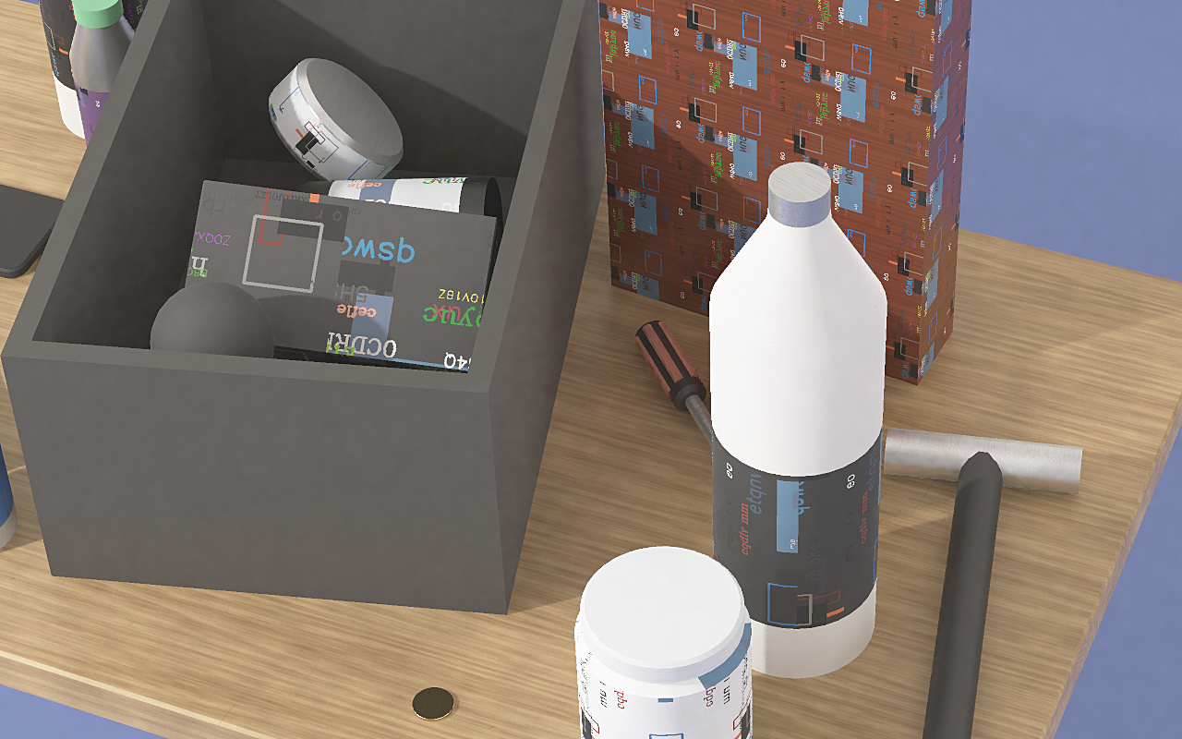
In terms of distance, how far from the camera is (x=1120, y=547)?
171.2 centimetres

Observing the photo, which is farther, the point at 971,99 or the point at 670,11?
the point at 971,99

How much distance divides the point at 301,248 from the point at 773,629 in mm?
338

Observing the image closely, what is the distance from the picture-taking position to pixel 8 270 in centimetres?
190.5

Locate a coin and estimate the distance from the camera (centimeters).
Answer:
[433, 704], 164.4 centimeters

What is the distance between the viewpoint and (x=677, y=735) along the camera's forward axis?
152.9 centimetres

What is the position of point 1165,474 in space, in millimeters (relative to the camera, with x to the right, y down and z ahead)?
(547, 100, 2919)

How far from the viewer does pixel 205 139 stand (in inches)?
76.06

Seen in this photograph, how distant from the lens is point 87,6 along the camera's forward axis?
1.879 metres

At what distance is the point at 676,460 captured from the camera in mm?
1773

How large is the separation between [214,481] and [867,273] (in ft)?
1.257

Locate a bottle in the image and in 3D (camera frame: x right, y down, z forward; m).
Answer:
(799, 430), at (0.103, 0.030, 1.521)

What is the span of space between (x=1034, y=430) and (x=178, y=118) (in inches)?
21.61

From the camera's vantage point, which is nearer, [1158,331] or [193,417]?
[193,417]

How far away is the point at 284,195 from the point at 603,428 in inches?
9.30

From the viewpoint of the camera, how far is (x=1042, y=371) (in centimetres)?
181.5

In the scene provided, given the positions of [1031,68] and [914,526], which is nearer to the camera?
[914,526]

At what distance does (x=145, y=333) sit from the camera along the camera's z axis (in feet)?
6.003

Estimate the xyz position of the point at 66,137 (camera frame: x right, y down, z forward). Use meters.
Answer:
(-0.344, -0.152, 2.010)
